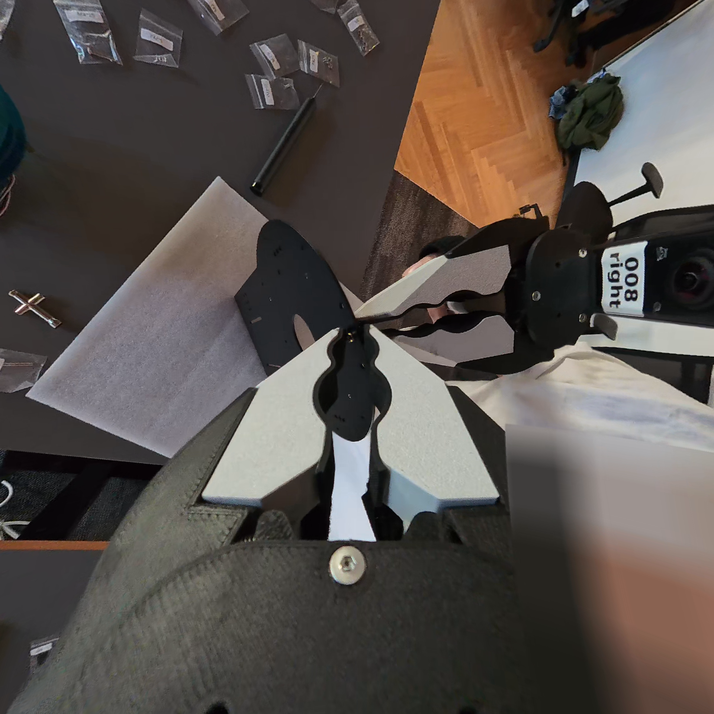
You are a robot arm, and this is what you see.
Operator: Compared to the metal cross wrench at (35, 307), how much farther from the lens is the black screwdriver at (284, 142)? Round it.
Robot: 4in
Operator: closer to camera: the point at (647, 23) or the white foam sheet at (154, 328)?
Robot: the white foam sheet at (154, 328)
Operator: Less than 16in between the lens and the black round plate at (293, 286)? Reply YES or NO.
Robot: YES
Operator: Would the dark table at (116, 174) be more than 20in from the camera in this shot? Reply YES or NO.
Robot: NO
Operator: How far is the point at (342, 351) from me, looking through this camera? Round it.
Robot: 5in
